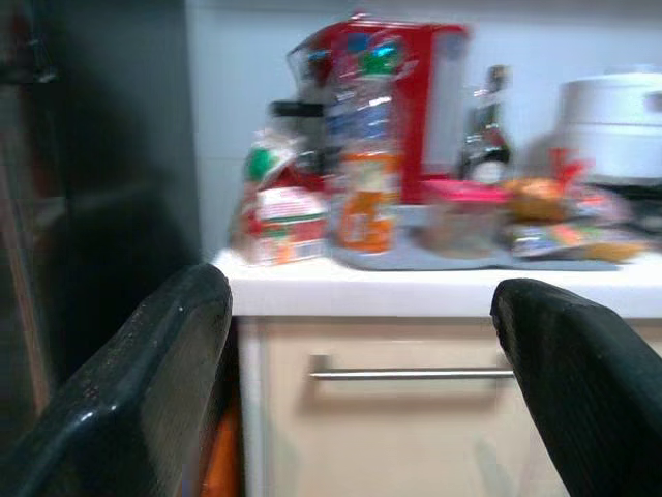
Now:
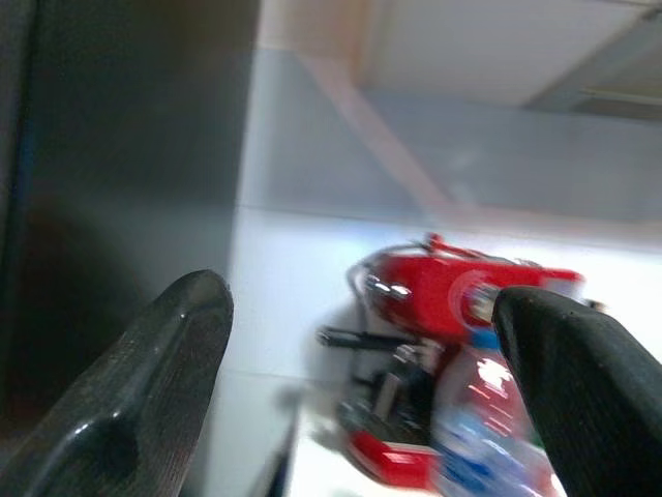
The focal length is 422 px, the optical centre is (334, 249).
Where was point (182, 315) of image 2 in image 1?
on the gripper
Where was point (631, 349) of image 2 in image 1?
on the gripper
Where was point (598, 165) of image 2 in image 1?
out of view
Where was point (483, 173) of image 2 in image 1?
out of view
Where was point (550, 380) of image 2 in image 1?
on the gripper
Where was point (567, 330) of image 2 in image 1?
on the gripper
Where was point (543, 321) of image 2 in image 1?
on the gripper
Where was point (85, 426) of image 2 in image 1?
on the gripper
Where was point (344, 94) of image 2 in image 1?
out of view
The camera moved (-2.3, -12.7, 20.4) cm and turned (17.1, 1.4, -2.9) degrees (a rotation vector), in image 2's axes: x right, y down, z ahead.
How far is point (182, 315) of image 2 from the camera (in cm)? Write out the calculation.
Match in image 1: it moves with the camera, so can't triangulate
Depth by eye ≈ 7.3 cm
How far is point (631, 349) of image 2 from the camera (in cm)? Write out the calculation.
Match in image 1: it moves with the camera, so can't triangulate
Depth by eye ≈ 6.6 cm
